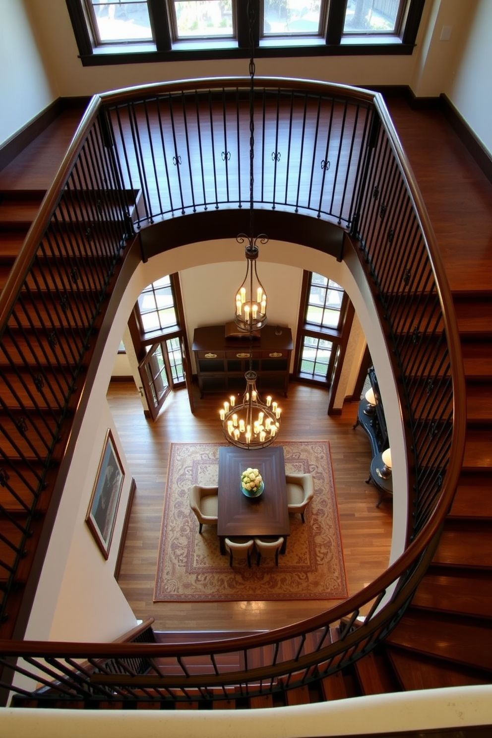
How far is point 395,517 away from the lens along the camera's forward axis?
9.32 feet

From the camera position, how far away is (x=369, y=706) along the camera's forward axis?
118cm

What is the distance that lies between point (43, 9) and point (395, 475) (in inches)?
224

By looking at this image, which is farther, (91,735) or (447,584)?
(447,584)

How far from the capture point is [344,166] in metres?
4.19

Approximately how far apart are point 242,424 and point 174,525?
8.89ft

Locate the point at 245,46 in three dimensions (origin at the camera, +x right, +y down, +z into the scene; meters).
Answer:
(0.00, -3.58, 4.95)

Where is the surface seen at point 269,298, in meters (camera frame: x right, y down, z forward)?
(0.37, -1.11, 7.05)

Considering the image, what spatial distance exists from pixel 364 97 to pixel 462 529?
2.80 meters

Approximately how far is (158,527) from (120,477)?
930 mm

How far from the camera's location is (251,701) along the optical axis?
227 centimetres

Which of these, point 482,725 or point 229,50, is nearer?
point 482,725

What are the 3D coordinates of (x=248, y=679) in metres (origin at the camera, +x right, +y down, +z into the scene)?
(0.01, 1.34, 1.92)

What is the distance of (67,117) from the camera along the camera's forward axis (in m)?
5.18

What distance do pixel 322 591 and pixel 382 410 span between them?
2376 mm

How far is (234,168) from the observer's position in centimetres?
426

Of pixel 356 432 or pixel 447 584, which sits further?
pixel 356 432

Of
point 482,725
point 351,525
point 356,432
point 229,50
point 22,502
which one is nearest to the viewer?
point 482,725

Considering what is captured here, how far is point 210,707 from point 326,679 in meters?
0.62

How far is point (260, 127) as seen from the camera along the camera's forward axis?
185 inches

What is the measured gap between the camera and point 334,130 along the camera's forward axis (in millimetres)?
4781

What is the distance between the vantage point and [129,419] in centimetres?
732

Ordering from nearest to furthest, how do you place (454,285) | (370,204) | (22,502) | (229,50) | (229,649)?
(229,649)
(22,502)
(454,285)
(370,204)
(229,50)
